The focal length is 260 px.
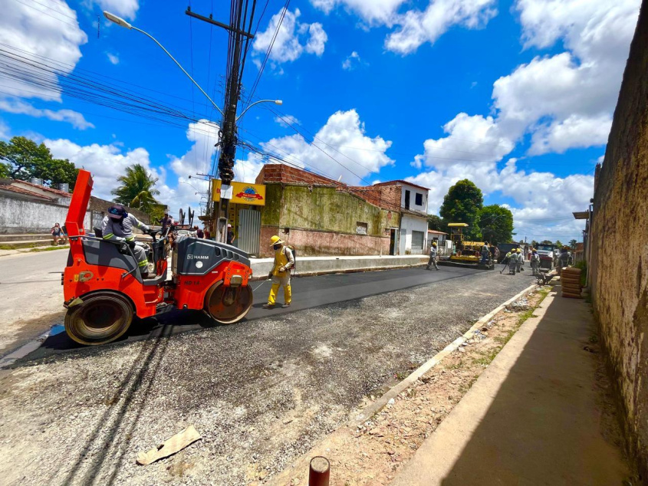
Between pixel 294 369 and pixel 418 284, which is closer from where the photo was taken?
pixel 294 369

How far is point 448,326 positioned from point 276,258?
4117 mm

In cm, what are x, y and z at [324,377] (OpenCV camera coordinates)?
(0, 174, 338)

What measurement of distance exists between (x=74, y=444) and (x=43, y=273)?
1049 centimetres

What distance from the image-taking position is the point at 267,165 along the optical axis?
43.7 ft

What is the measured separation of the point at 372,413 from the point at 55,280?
10316 mm

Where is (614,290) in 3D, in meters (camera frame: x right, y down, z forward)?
(3.73, 0.60, 3.34)

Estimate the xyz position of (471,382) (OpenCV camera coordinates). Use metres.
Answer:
(1.84, 1.74, 3.27)

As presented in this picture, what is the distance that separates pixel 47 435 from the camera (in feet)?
7.44

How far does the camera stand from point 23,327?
4.59 meters

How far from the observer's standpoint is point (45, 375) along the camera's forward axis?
3.14 meters

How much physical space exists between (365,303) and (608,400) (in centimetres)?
477

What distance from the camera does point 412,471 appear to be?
1914 mm

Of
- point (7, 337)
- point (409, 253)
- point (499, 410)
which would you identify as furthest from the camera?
point (409, 253)

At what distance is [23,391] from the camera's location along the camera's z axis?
284 cm

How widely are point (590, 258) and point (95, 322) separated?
45.4ft

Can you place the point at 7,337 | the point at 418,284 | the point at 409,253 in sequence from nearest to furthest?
the point at 7,337, the point at 418,284, the point at 409,253

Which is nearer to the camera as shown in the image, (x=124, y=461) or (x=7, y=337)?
(x=124, y=461)

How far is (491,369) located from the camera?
3.44m

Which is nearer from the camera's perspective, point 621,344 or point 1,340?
point 621,344

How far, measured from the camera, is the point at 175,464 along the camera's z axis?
2.04m

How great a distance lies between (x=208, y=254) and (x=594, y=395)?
561cm

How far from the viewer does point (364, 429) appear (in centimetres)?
245
